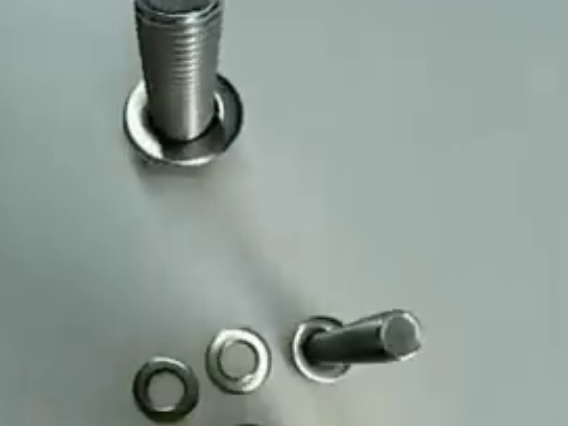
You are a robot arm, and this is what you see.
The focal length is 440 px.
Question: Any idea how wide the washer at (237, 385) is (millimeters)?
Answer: ~20 mm

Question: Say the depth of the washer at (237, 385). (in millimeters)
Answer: ~131 mm

